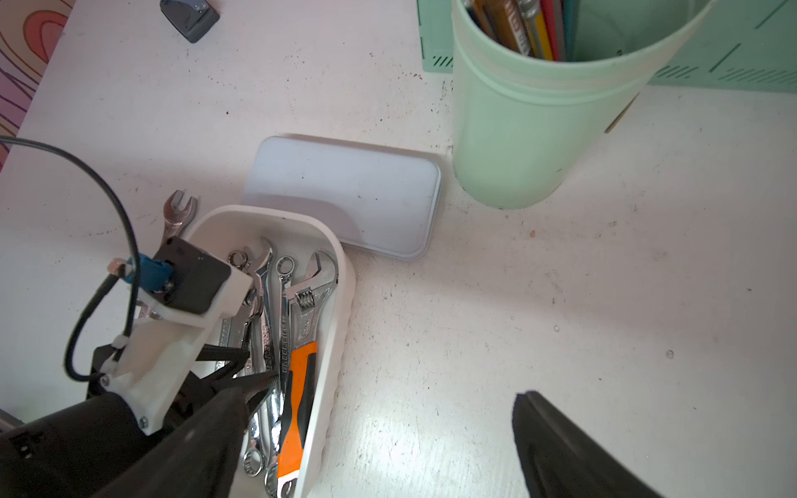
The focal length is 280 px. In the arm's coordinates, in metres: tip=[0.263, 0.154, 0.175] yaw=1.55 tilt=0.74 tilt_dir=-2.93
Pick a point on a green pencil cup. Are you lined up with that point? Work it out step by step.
Green pencil cup: at (535, 109)
Spot straight below the gripper: (427, 356)
Error right in the image ≈ 0.068 m
Error up in the image ≈ 0.124 m
Image right, in the arm's axes = (cos(yaw), sin(yaw)) = (cos(1.55), sin(1.55)) = (0.021, 1.000)
Image up, in the arm's axes = (-sin(yaw), cos(yaw)) = (-1.000, 0.021)
Move = error right × image right + error up × image up = 0.068 × (0.021, 1.000) + 0.124 × (-1.000, 0.021) = (-0.123, 0.071) m
Target = tip + move = (0.263, 0.154) + (-0.123, 0.071) = (0.140, 0.225) m
Distance to move = √((-0.123)² + 0.071²) = 0.142 m
Lined up (within 0.02 m)? 0.142 ≥ 0.02, so no
